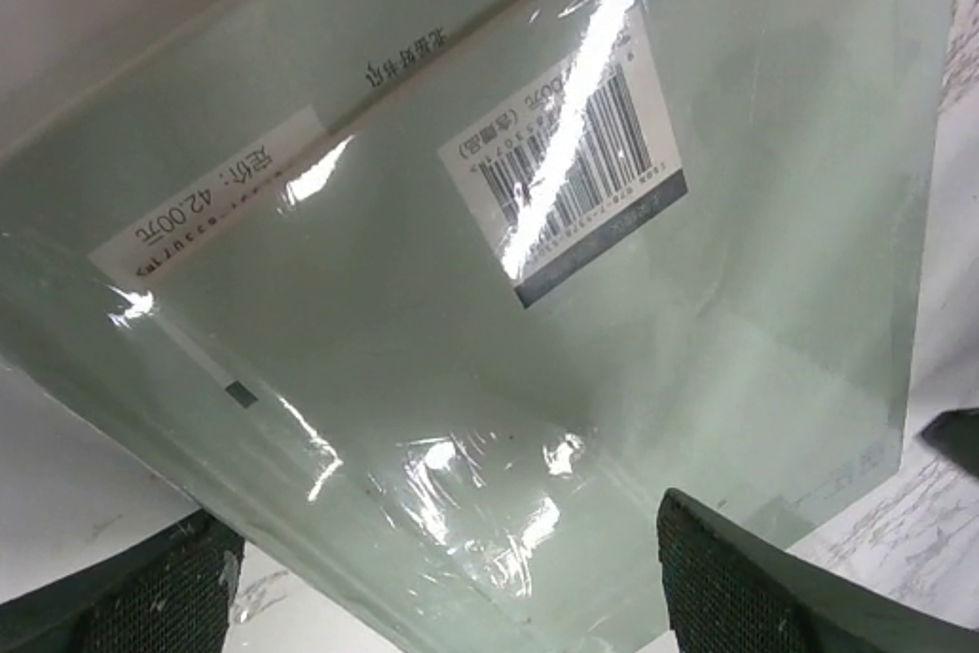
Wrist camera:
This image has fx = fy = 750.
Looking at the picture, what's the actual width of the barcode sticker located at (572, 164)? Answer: 3.4 cm
